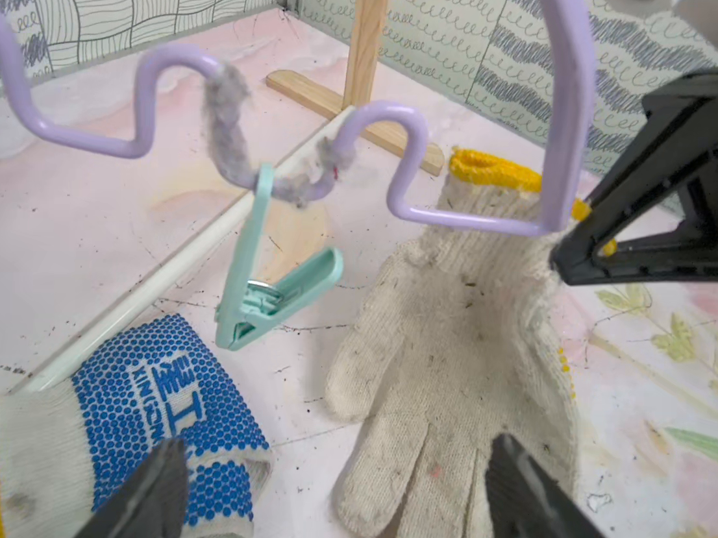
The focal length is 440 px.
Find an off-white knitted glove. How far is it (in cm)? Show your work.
Position in the image: (446, 364)
Endpoints: (364, 430), (574, 410)
Apparent size = sqrt((574 - 364)**2 + (430 - 410)**2) = 211 px
Actual size ~ 11.2 cm
Depth = focal length * actual size / apparent size = 440 * 11.2 / 211 = 23.4 cm
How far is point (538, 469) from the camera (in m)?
0.081
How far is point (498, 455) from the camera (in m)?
0.090
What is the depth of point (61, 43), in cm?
47.4
